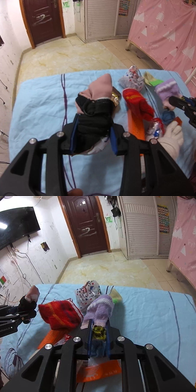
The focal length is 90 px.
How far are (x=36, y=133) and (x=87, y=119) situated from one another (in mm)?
129

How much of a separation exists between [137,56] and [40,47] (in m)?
2.146

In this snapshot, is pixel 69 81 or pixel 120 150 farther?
pixel 69 81

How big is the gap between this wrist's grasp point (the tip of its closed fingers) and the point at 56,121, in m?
0.080

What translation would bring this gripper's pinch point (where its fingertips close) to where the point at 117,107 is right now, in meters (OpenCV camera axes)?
(0.047, -0.012, 0.057)

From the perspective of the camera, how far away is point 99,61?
1.409 m

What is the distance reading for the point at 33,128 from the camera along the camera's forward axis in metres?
0.147

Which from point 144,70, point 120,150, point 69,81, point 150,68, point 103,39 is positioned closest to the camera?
point 120,150

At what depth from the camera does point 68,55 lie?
1.455 metres

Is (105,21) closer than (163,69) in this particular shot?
No

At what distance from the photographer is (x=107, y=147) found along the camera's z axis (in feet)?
0.482

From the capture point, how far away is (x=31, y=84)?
0.201m

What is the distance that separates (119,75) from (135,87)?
61mm

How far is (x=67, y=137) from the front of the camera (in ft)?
0.244

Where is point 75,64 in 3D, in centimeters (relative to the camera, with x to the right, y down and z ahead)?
(-34.2, -51.3, 134.4)

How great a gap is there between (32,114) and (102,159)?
165 millimetres

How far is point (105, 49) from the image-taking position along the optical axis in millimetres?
1623

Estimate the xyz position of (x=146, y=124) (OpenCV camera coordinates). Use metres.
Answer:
(0.094, 0.050, 0.155)

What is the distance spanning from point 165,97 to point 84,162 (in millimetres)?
193

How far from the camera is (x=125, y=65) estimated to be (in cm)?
140.4

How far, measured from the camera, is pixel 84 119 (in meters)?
0.096

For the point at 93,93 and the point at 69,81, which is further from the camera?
the point at 69,81

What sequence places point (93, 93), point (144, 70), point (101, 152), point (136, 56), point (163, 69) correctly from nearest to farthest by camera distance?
1. point (93, 93)
2. point (101, 152)
3. point (144, 70)
4. point (163, 69)
5. point (136, 56)

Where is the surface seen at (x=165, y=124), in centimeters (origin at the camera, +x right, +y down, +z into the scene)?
(15.1, 6.0, 15.9)

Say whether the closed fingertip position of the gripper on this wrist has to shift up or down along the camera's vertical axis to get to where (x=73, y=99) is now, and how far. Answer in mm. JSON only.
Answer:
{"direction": "up", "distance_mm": 29}

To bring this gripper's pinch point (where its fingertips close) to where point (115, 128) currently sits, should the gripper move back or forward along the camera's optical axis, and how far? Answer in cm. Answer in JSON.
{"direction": "back", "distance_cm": 4.3}

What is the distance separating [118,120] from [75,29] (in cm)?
240.4
